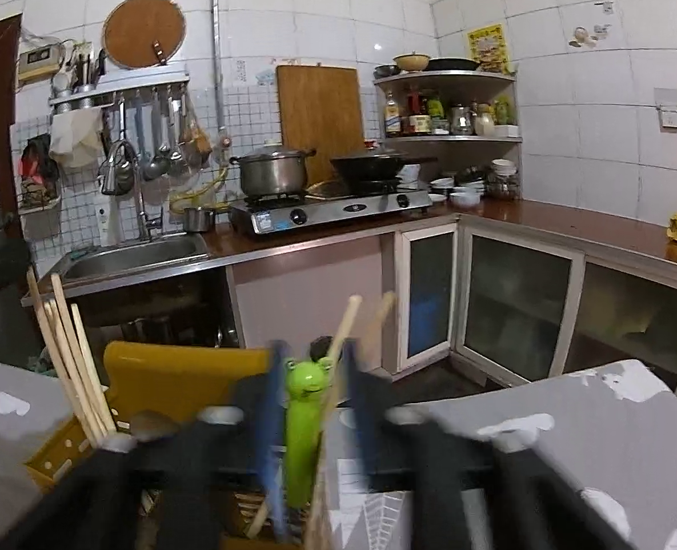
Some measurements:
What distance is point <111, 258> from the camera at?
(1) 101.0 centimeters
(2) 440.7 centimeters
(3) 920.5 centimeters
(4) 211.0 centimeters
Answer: (1)
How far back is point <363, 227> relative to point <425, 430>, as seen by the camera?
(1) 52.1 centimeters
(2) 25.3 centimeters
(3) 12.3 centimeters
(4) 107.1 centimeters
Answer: (4)
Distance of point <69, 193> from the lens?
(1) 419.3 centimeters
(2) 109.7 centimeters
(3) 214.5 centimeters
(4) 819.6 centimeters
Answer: (2)
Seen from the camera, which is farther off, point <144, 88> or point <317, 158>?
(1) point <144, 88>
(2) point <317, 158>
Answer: (2)
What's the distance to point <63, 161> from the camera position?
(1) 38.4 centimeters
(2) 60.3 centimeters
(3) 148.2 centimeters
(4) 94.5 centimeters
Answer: (4)
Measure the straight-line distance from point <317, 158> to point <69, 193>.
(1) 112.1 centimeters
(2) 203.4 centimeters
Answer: (1)
